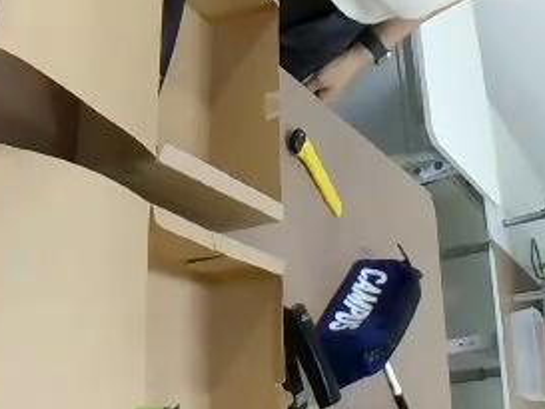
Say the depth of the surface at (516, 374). 195.2 cm
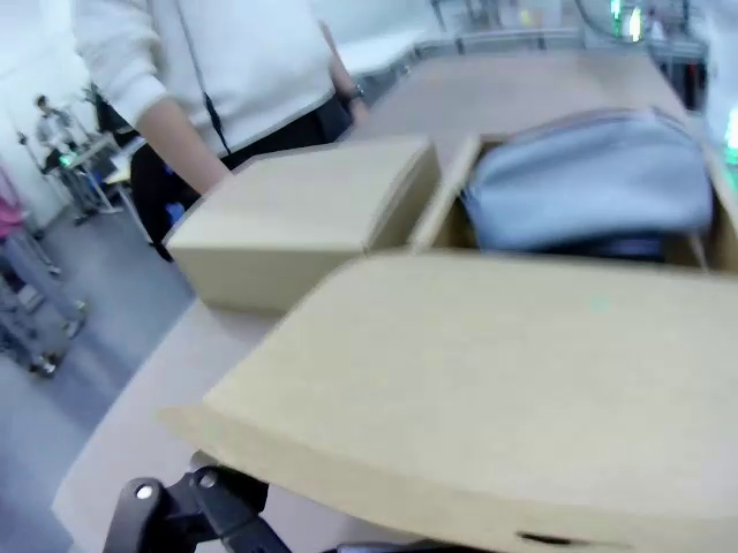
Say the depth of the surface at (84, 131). 406.5 cm
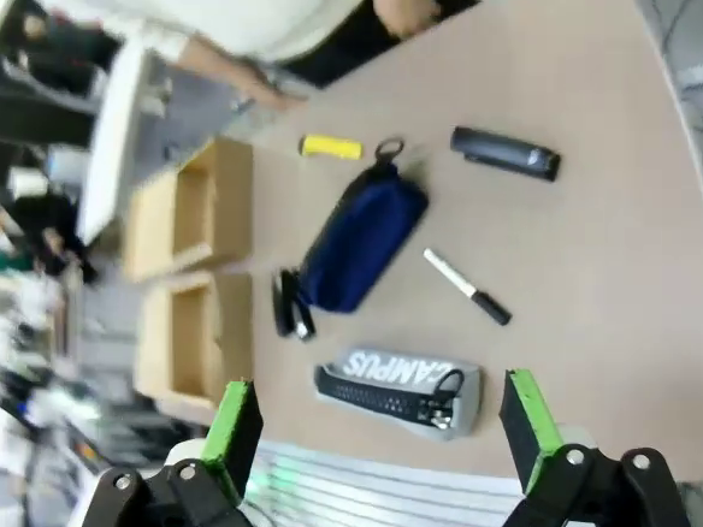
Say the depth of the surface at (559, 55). 43.0 cm
